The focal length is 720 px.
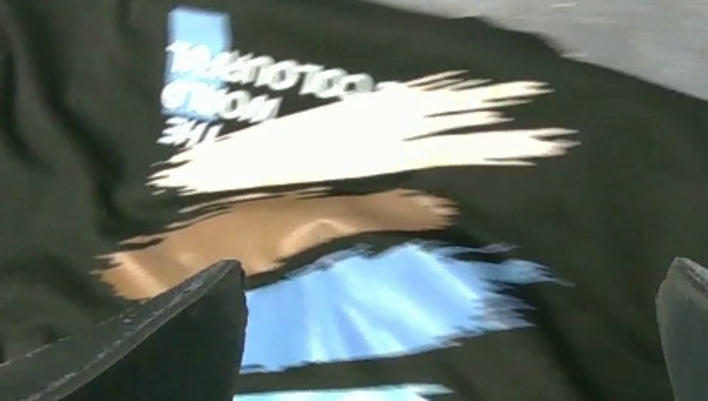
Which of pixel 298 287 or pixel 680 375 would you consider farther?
pixel 298 287

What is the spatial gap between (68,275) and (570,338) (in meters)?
0.232

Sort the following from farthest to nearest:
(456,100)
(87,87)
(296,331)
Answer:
1. (87,87)
2. (296,331)
3. (456,100)

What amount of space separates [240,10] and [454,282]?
161mm

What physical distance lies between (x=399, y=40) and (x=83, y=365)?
0.242 metres

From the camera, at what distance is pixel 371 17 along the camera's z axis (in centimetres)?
32.3

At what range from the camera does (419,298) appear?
0.306 m

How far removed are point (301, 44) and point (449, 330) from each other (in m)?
0.145

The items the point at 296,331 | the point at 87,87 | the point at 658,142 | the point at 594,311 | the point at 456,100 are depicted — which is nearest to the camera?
the point at 658,142

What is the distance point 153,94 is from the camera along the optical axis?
14.57 inches

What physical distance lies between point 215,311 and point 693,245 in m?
0.177

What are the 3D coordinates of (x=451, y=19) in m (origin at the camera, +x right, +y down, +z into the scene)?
(0.044, -0.080, 0.314)

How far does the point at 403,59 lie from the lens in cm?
31.1

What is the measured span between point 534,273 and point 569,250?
0.060ft

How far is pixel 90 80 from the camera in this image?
15.17 inches

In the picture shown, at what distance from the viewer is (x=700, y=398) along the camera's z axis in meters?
0.115

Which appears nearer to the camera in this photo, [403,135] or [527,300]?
[527,300]

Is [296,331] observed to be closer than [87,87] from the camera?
Yes

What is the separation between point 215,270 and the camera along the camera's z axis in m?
0.140

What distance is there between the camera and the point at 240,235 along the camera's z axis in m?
0.341

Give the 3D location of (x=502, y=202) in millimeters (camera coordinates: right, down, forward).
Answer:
(63, 1, 294)

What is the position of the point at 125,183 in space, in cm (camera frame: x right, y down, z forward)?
(-10.8, -0.8, 36.7)

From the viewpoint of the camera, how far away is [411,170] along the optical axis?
316 mm
